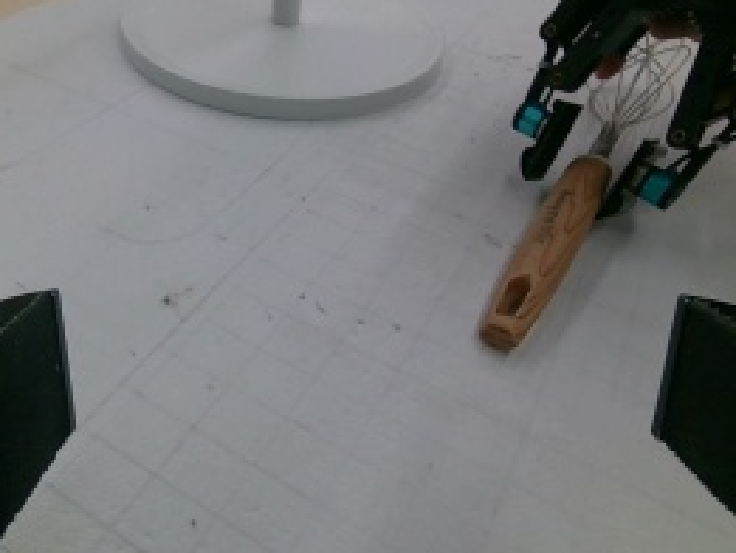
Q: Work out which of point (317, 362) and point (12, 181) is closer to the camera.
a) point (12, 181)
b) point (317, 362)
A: b)
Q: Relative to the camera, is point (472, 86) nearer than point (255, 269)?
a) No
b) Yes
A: a)
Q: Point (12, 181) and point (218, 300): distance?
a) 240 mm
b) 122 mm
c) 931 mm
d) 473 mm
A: b)
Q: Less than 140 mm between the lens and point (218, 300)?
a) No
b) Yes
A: a)
